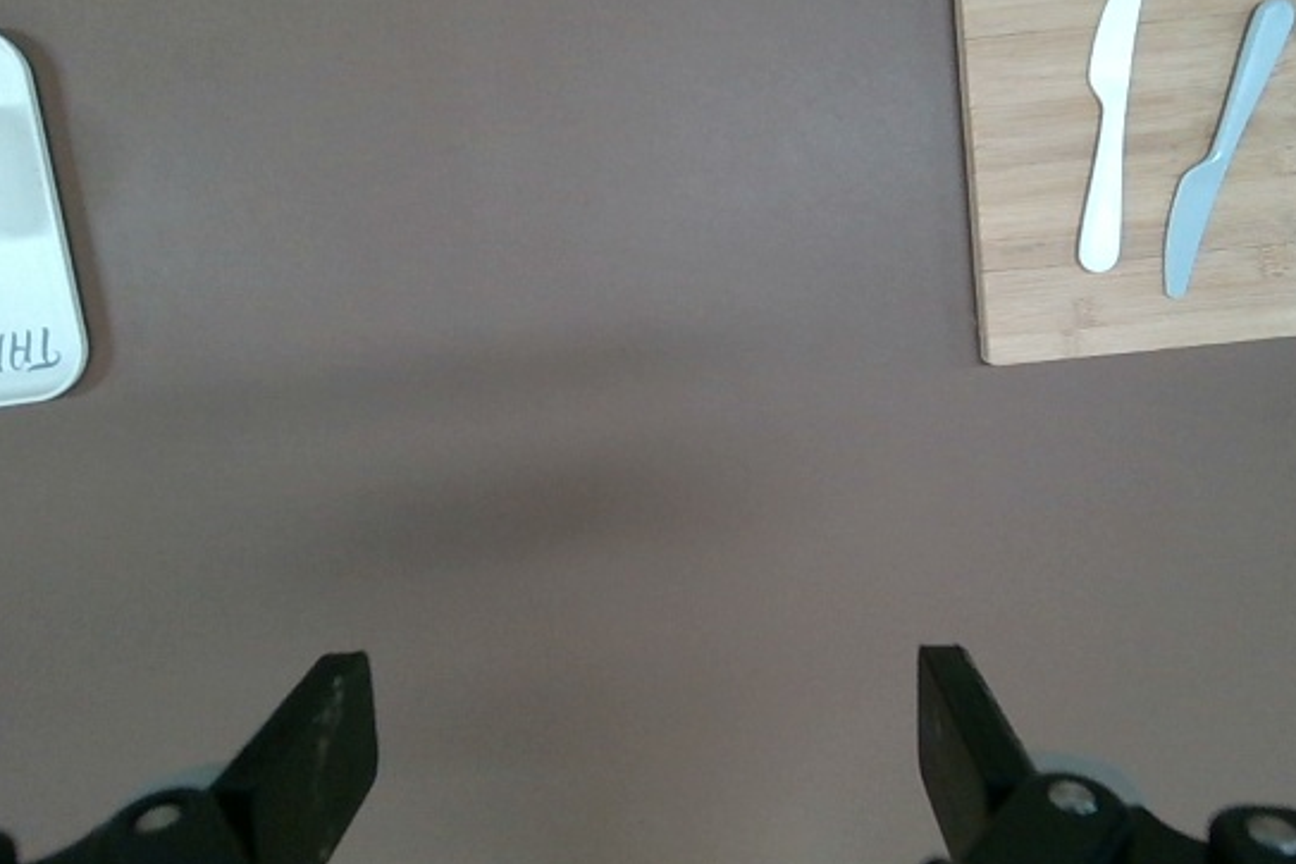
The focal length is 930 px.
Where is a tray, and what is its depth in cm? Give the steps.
Position in the image: (22, 263)
Endpoints: (14, 46), (14, 404)
Apparent size = 404 − 46 = 358 px
Real size ≈ 21.1 cm
Distance = focal length × real size / apparent size = 930 × 21.1 / 358 = 54.8 cm
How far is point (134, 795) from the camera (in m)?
0.59
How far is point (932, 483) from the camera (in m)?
0.56
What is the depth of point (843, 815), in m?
0.58
